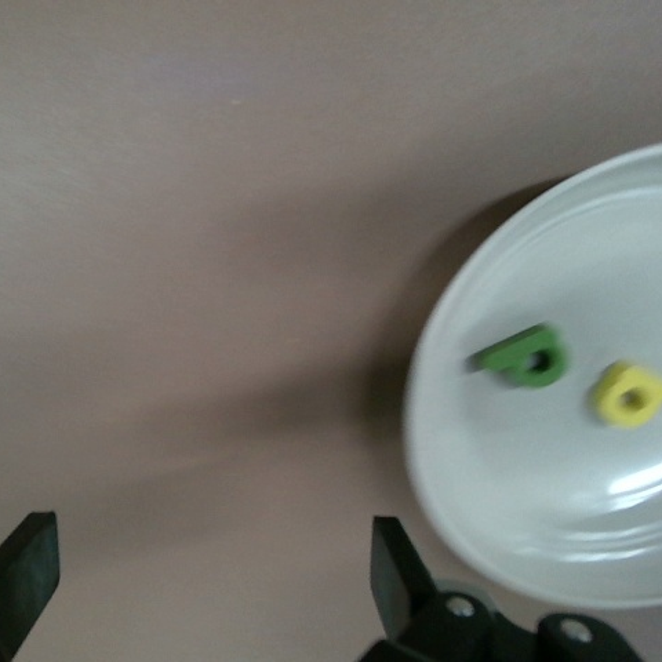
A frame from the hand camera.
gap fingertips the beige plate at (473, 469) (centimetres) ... 13.3
